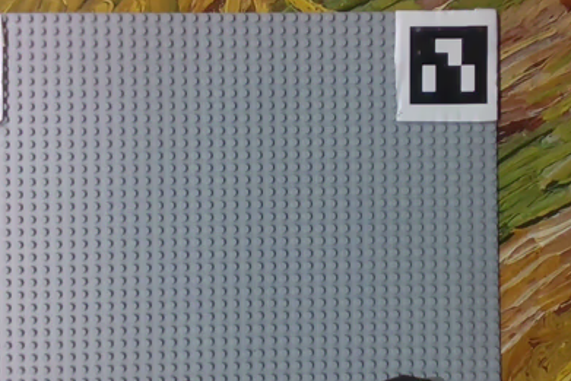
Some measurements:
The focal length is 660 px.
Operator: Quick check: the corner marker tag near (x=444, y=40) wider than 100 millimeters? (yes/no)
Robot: no
